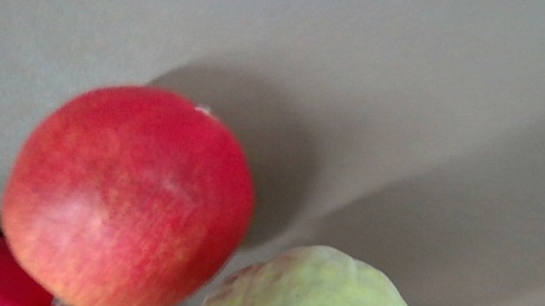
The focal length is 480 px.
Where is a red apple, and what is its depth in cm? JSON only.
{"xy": [127, 200], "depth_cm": 13.6}
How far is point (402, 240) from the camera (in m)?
0.208
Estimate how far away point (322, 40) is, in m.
0.179
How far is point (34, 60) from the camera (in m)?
0.186
